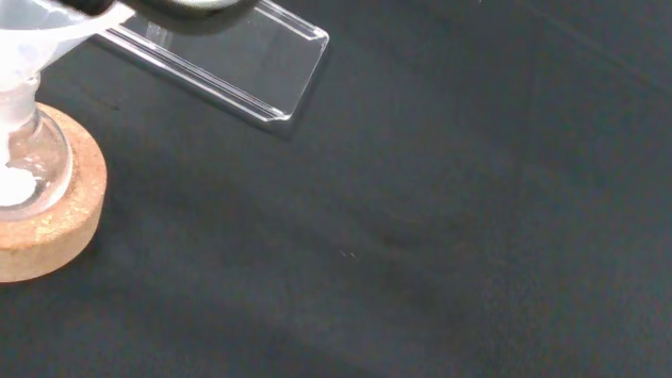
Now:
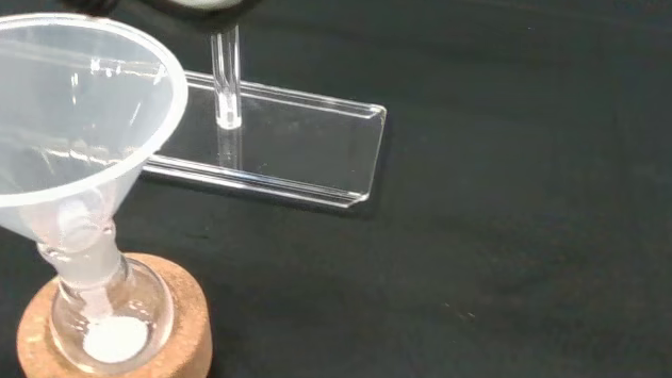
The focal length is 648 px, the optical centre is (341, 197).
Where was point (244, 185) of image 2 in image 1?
[169, 67]
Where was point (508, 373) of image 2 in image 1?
[370, 314]
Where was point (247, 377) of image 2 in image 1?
[128, 257]
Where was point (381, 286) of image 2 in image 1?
[279, 207]
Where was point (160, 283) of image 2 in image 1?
[64, 144]
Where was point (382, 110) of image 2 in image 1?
[325, 36]
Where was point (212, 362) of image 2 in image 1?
[95, 234]
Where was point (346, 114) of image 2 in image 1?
[289, 28]
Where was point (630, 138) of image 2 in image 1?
[535, 136]
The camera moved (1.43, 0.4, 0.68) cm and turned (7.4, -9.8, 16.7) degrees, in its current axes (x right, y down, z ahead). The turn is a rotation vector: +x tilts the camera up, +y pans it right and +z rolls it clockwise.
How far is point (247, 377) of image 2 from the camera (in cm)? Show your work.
Match in image 1: (128, 257)
Lens distortion: small
Corrected for the turn = (128, 257) rotated by (-7.4, 9.8, -16.7) degrees = (278, 381)
Shift in x = 278 - 247 = 31 px
Pixels from centre = 278 - 341 = -63 px
Depth = (focal length * move right - pixels from centre * move ahead) / shift = (648 * 1.43 - (-63) * 0.68) / 31 = (926.64 - (-42.84)) / 31 = 969.48 / 31 = 31.3 cm
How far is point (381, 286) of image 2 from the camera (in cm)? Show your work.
Match in image 1: (279, 207)
Lens distortion: small
Corrected for the turn = (279, 207) rotated by (-7.4, 9.8, -16.7) degrees = (406, 292)
Shift in x = 406 - 381 = 25 px
Pixels from centre = 406 - 341 = 65 px
Depth = (focal length * move right - pixels from centre * move ahead) / shift = (648 * 1.43 - 65 * 0.68) / 25 = (926.64 - 44.2) / 25 = 882.44 / 25 = 35.3 cm
